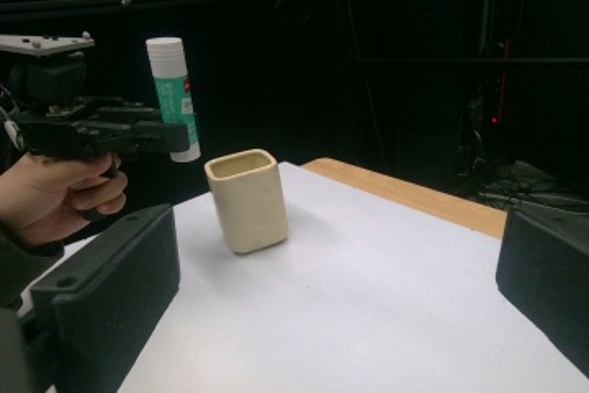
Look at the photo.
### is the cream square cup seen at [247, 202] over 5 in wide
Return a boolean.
False

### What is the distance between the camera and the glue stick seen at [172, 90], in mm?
Approx. 274 mm

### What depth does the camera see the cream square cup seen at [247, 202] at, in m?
Approx. 0.418 m

